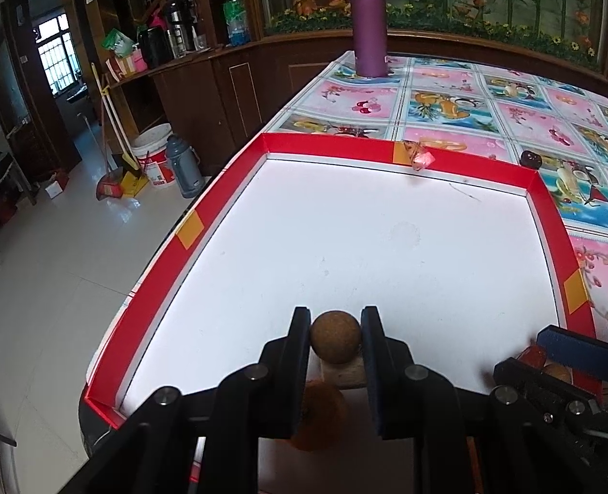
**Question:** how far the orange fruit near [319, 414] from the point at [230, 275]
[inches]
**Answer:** 4.5 in.

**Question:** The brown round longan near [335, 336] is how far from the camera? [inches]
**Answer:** 4.1 in.

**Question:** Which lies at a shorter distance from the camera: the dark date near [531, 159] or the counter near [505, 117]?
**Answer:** The dark date.

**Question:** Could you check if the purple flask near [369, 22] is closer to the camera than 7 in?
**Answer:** No.

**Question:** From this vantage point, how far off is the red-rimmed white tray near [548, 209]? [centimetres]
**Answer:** 17.2 cm.

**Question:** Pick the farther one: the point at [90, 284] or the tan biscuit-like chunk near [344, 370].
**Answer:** The point at [90, 284].

